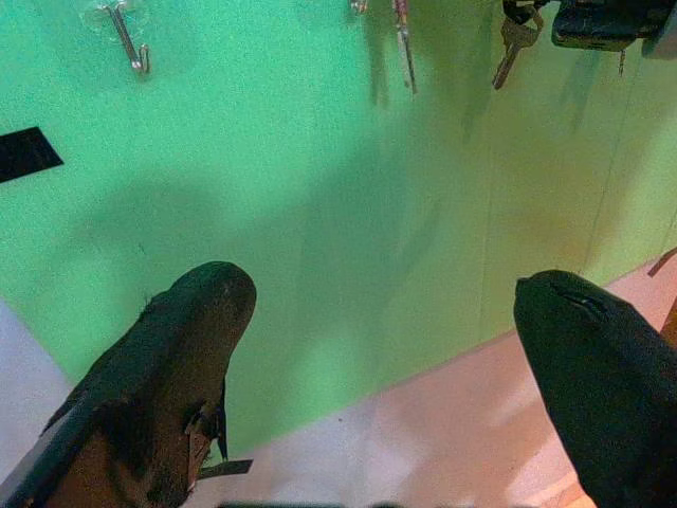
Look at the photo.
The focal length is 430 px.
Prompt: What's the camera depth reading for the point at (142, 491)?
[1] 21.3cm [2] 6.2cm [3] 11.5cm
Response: 2

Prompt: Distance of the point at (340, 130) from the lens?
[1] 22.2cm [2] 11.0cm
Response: 1

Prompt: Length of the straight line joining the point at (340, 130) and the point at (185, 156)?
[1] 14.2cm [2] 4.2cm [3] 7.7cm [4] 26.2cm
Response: 3

